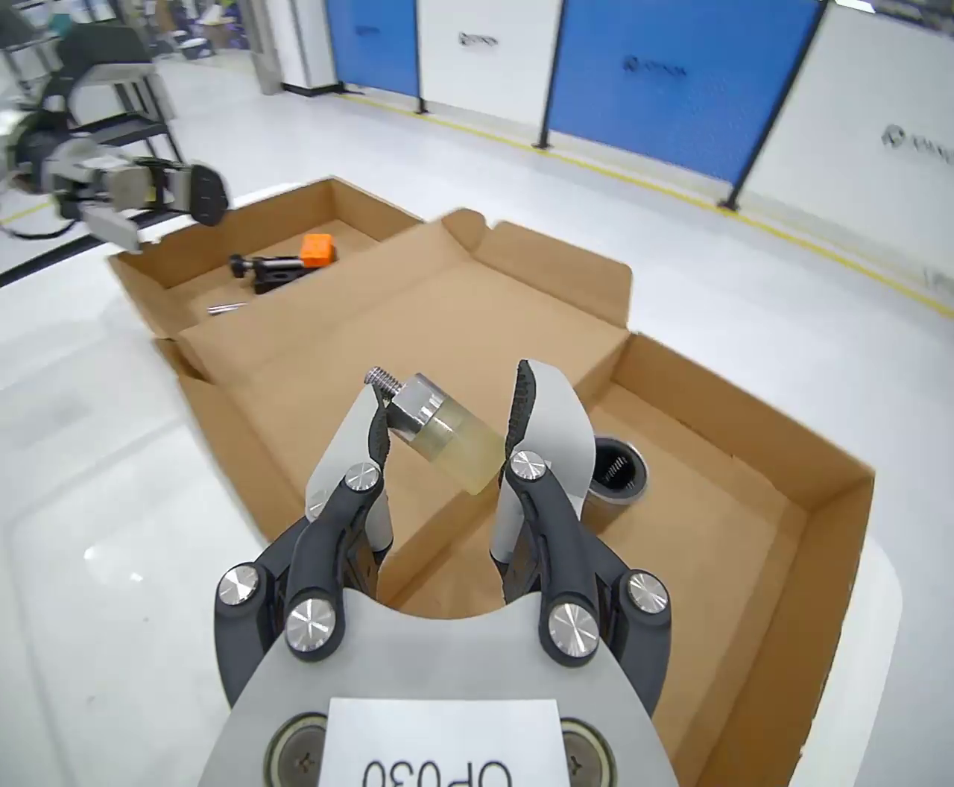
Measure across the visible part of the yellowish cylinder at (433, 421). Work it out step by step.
Physical span: about 2.2 cm
Opposite edges: (412, 448), (452, 398)
Span in the image = sqrt((452 - 412)^2 + (448 - 398)^2) = 64 px
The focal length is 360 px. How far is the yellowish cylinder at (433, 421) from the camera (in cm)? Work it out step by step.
Distance = focal length * physical span / span in the image = 360 * 2.2 / 64 = 12.4 cm
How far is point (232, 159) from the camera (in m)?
2.623
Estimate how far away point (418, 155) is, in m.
2.671
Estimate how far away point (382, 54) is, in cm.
331.4
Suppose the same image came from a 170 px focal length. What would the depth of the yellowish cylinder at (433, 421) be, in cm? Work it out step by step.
Distance = focal length * physical span / span in the image = 170 * 2.2 / 64 = 5.8 cm
